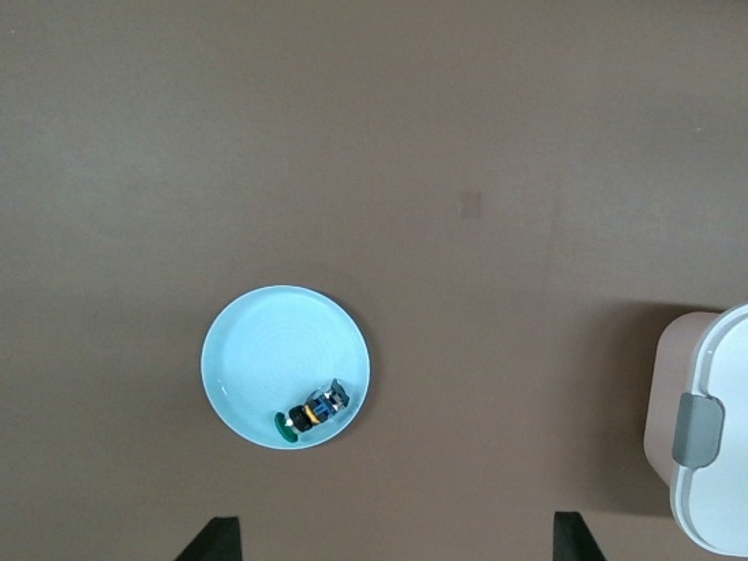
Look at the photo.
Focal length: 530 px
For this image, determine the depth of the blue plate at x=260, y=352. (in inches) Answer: 23.3 inches
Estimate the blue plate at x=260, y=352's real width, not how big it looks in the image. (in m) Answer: 0.185 metres
